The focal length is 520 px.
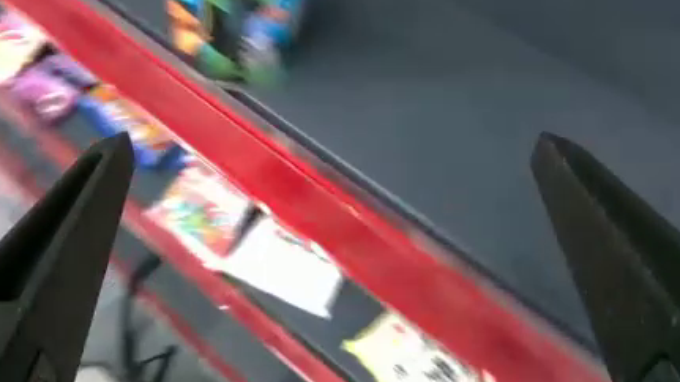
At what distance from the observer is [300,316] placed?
0.632m

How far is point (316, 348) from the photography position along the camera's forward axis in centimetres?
62.1

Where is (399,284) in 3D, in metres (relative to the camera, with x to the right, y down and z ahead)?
(0.027, 0.043, 0.243)

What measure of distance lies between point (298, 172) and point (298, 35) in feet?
0.279

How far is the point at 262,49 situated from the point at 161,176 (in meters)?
0.504

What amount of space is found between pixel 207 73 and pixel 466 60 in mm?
141

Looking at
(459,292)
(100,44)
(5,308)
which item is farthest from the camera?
(100,44)

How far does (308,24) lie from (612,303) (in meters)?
0.232

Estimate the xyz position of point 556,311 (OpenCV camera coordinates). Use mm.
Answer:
(88, 50, 225)

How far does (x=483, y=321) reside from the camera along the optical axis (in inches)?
9.06

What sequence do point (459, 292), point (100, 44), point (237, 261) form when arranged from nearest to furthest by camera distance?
point (459, 292) → point (100, 44) → point (237, 261)

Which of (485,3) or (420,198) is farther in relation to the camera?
(485,3)

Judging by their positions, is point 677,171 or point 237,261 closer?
point 677,171

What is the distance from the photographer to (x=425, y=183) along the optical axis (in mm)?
247

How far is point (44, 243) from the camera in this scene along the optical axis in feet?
0.282

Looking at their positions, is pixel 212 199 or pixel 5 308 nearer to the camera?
pixel 5 308

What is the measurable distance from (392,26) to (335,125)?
8.0cm

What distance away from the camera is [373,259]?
9.65 inches

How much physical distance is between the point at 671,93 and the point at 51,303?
0.320m

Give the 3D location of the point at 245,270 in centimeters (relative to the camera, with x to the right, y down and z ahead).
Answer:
(-11.9, 10.0, 64.1)

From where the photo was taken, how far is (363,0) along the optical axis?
0.998 feet

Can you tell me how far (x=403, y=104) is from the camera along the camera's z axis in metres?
0.269

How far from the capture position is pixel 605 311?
10.1cm
